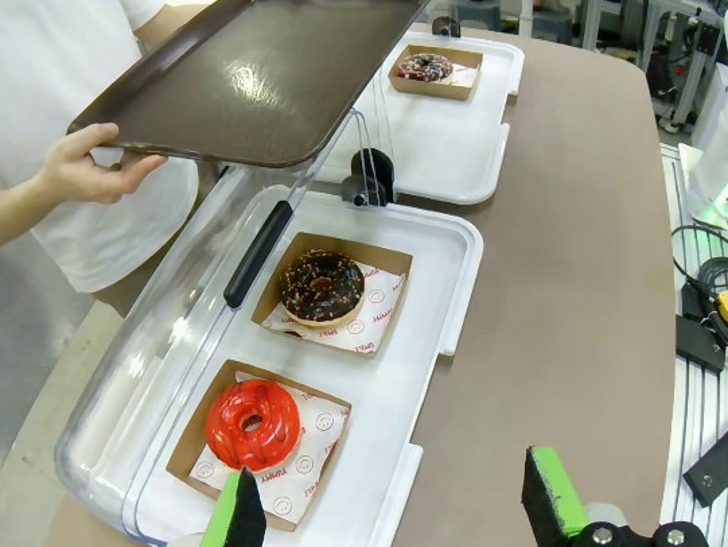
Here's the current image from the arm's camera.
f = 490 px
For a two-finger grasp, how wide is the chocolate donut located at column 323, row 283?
About 9.2 cm
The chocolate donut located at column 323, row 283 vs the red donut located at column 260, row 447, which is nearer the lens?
The red donut
